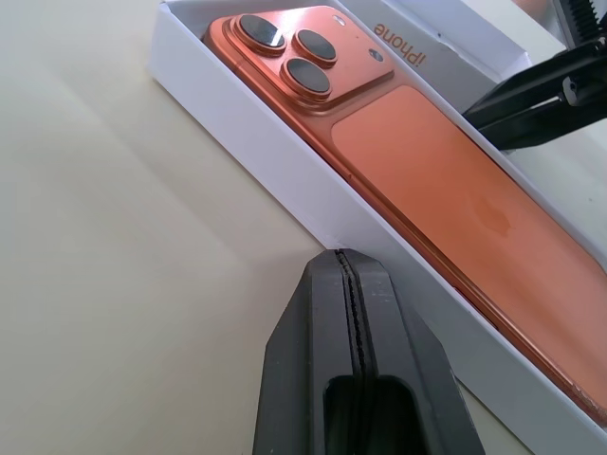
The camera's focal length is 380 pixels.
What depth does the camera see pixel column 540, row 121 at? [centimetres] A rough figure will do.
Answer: 15 cm
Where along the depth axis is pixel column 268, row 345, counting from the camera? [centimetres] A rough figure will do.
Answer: 7 cm
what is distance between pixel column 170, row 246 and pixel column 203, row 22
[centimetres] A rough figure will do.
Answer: 7 cm
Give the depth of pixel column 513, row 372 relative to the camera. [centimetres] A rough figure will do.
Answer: 9 cm
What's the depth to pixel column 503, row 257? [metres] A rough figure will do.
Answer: 0.10 m
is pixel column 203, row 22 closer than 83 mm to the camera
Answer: No
